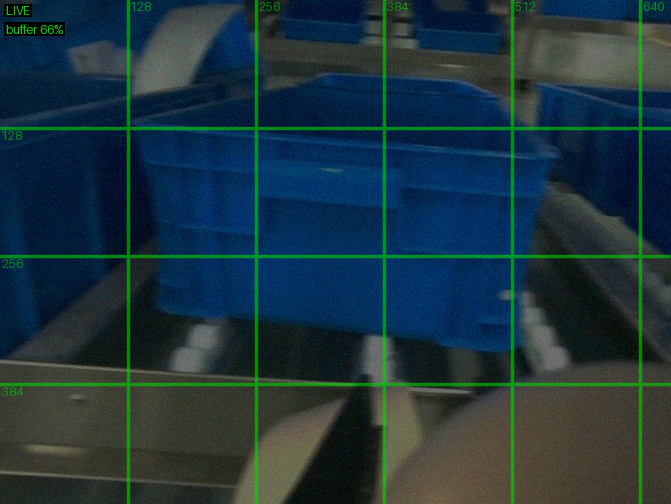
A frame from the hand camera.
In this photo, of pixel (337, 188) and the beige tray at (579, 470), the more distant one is pixel (337, 188).
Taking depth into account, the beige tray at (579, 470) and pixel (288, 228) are 14.4 inches apart.
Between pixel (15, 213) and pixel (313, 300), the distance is 8.5 inches.
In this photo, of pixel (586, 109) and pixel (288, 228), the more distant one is pixel (586, 109).
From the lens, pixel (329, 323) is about 17.5 inches away.
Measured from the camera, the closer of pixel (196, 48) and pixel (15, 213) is pixel (15, 213).
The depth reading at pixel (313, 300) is 17.2 inches.
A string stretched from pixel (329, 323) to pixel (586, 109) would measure 27.5 inches.
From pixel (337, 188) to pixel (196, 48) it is 17.9 inches.
